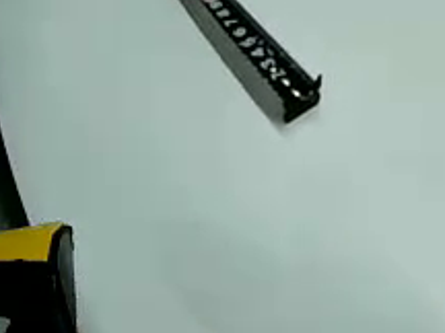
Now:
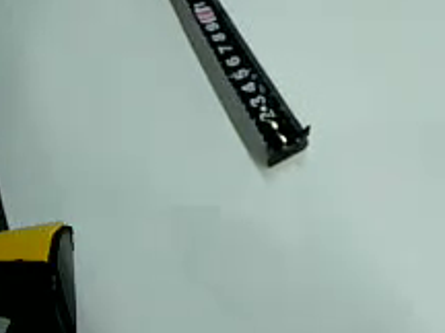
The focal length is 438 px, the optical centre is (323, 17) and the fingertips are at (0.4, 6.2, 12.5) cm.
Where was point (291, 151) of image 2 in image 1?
[307, 103]
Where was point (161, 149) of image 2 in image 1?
[175, 118]
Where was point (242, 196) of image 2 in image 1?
[255, 160]
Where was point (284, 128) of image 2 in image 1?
[296, 83]
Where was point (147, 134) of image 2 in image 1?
[159, 106]
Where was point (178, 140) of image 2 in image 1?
[191, 109]
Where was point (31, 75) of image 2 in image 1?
[38, 62]
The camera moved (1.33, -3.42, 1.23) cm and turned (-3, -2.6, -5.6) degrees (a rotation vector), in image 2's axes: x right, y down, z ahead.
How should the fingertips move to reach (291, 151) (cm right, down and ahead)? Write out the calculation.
In image 1: (307, 103)
Lens distortion: small
With the camera's turn undone = (307, 103) rotated by (3, 2.6, 5.6) degrees = (320, 78)
Parallax in y = 78 - 151 = -73 px
Pixels from centre = 78 - 17 = 61 px
Depth = (focal length · move down - pixels from centre · move ahead) / parallax = (438 · (-3.42) - 61 · 1.23) / (-73) = (-1497.96 - 75.03) / (-73) = -1572.99 / (-73) = 21.5 cm
Right of the camera ≈ -1.7 cm
Down from the camera ≈ 6.8 cm
From the fingertips = (right, down, depth) - fingertips = (-1.7, 6.8, 21.5) - (0.4, 6.2, 12.5) = (-2.1, 0.6, 9.0) cm
Between the fingers? no
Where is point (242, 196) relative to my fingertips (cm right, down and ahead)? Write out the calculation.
In image 1: (255, 160)
Lens distortion: too large to triangulate
Depth ≈ 20.5 cm
Right of the camera ≈ -4.1 cm
Down from the camera ≈ 9.0 cm
From the fingertips = (right, down, depth) - fingertips = (-4.1, 9.0, 20.5) - (0.4, 6.2, 12.5) = (-4.5, 2.8, 8.0) cm
Between the fingers? no
